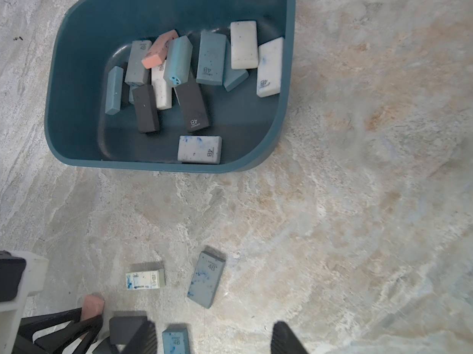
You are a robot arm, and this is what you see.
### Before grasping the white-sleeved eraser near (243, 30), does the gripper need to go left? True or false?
false

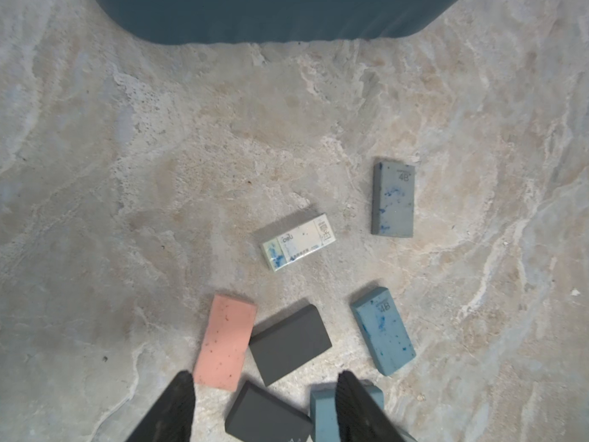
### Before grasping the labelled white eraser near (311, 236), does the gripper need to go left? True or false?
false

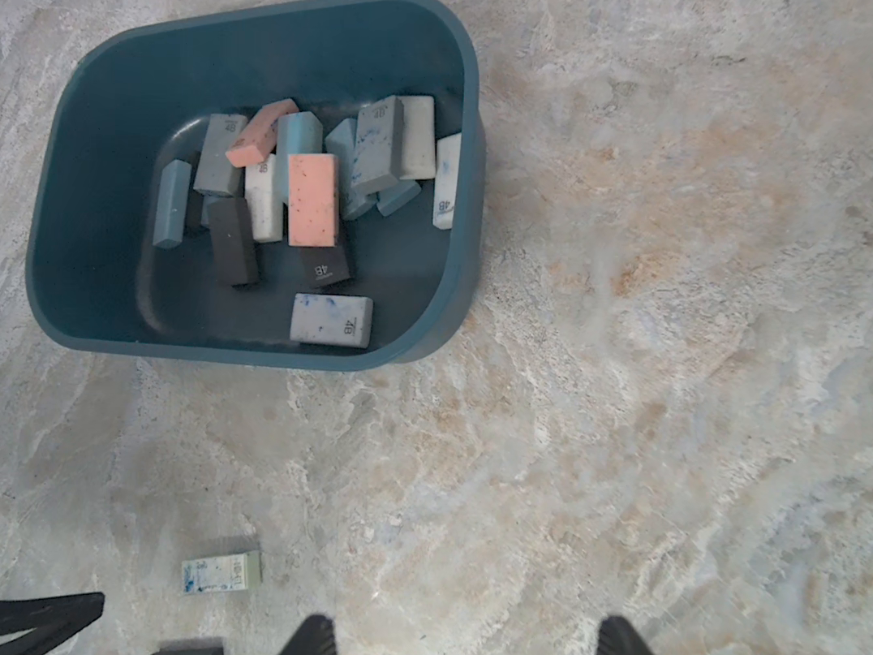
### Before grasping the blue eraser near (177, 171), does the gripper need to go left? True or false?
true

